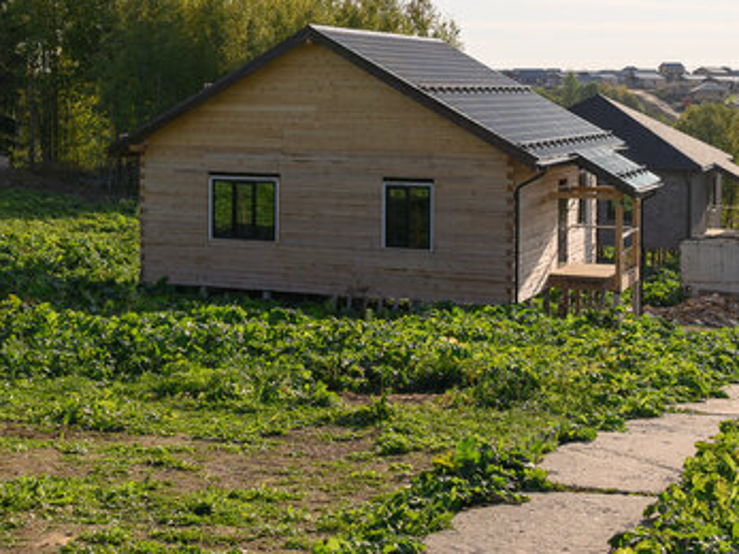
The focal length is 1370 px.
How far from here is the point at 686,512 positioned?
8030 millimetres

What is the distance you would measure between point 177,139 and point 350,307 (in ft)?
15.7

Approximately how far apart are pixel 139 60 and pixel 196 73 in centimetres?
225

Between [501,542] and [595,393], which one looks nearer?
[501,542]

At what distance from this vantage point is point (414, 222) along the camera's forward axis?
82.5ft

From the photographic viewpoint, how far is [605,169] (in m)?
28.2

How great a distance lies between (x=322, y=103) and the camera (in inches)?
999

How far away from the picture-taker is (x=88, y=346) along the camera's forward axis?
627 inches

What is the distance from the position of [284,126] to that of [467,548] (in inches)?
715

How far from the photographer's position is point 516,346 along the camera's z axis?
17.7m

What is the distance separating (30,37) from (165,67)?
803 cm

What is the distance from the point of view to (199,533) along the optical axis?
8.43 metres

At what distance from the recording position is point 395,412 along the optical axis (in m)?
13.5

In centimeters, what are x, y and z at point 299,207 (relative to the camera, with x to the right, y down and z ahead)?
(-134, -131, 2566)

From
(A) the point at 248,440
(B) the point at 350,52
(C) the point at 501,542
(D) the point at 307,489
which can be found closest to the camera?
(C) the point at 501,542

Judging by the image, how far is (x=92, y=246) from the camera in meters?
31.9

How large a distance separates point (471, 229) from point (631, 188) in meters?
4.33

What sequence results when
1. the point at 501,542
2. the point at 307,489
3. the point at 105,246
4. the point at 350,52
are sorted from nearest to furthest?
the point at 501,542
the point at 307,489
the point at 350,52
the point at 105,246

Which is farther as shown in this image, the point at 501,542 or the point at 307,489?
the point at 307,489

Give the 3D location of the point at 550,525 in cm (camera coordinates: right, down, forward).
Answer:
(107, 148, 869)

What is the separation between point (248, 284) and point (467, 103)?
5334 millimetres

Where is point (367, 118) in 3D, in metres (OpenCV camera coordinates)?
(-0.06, -2.92, 25.11)
